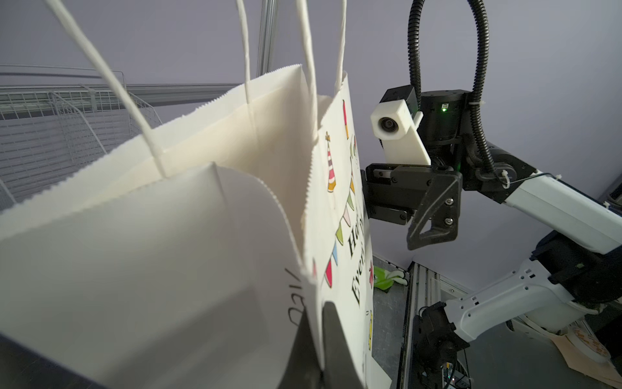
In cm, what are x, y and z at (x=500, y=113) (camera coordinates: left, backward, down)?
(-46.4, -54.4, -18.2)

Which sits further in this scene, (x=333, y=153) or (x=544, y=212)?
(x=544, y=212)

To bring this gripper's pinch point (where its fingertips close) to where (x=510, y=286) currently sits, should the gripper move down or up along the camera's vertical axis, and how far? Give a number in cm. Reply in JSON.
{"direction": "down", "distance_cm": 10.9}

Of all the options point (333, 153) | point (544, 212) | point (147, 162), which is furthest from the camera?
point (544, 212)

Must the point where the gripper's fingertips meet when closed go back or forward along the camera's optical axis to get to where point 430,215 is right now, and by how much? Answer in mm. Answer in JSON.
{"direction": "forward", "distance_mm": 111}

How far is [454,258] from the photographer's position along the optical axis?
2.397ft

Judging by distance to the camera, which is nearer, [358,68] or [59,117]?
[59,117]

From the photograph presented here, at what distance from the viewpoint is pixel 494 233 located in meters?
0.649

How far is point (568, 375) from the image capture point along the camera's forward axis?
575 mm

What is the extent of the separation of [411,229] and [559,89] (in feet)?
1.930

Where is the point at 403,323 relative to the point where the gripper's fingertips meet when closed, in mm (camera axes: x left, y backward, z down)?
(-245, -500, 286)

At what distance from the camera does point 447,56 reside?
0.551 m

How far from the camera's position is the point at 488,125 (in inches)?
22.08

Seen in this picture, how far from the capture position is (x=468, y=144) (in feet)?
0.826

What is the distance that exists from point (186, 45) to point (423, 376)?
90.7cm

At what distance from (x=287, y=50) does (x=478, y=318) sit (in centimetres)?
83.4

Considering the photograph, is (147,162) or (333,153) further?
(333,153)

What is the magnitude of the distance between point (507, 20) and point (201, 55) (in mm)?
730

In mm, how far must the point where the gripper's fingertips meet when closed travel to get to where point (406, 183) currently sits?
161

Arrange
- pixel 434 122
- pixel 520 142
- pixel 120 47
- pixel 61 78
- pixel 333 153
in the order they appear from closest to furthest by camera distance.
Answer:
pixel 333 153 → pixel 434 122 → pixel 61 78 → pixel 120 47 → pixel 520 142

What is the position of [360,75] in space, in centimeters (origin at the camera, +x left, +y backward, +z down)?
(-13.8, -65.1, -32.5)

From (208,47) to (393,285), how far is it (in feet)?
2.745

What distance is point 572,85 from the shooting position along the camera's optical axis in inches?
18.74

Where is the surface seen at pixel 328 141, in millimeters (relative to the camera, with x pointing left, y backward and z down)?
(-7, -106, -23)

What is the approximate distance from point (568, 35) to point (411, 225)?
23.85 inches

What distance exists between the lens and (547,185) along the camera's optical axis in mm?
278

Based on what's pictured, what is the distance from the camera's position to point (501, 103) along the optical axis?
53.7cm
